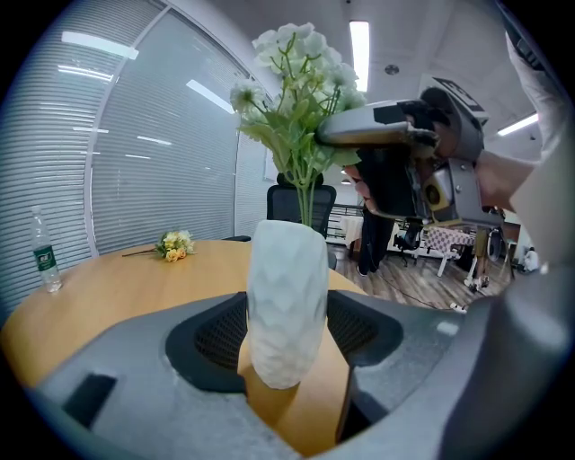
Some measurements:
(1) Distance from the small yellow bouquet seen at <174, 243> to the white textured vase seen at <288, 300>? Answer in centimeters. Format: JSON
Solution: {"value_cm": 57}
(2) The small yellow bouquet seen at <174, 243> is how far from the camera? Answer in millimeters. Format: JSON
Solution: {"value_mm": 432}
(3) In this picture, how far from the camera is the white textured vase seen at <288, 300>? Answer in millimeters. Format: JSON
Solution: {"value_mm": 74}
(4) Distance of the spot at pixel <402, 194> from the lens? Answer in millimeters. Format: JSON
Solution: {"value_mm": 109}
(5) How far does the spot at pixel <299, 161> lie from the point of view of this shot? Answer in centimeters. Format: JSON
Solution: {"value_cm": 11}
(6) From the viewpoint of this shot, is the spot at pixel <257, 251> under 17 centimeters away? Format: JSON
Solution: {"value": true}
